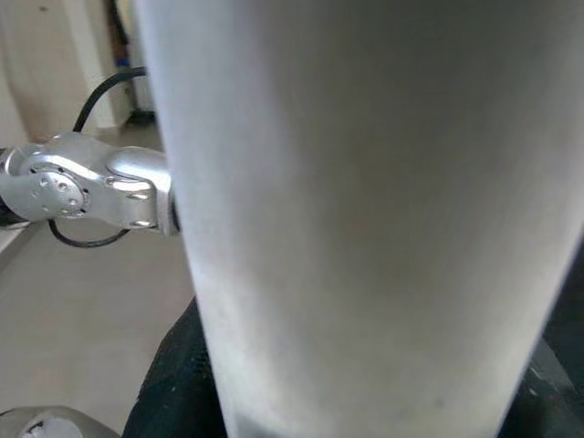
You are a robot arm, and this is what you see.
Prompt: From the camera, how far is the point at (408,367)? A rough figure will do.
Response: 63 mm.

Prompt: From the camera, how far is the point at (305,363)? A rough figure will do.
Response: 63 mm.

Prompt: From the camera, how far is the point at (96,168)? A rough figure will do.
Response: 259 mm.

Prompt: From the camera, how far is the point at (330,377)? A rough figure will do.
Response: 64 mm.

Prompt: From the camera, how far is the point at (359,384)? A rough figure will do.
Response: 64 mm.

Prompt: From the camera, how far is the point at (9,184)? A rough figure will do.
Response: 268 mm.

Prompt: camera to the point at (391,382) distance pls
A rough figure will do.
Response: 64 mm.

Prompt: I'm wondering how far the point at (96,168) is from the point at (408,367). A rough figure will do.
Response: 258 mm.

